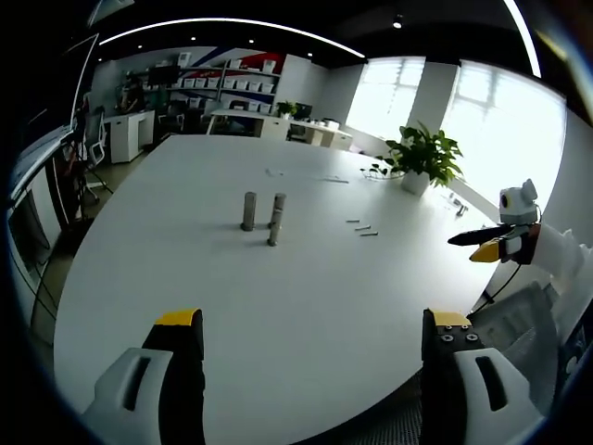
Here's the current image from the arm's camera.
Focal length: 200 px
Given the spot at 275,76 and the spot at 209,362, the farther one from the lens is the spot at 275,76.
In this photo, of the spot at 253,108 and the spot at 156,203, the one closer to the camera is the spot at 156,203.
The spot at 328,126 appears at a camera distance of 3.61 meters.
From the lens, the spot at 279,81 is about 4.12 meters away.
From where the picture was taken, the spot at 288,61 is about 3.93 meters away.
The segment joining the spot at 288,61 and the spot at 156,203 has a length of 5.73 meters.
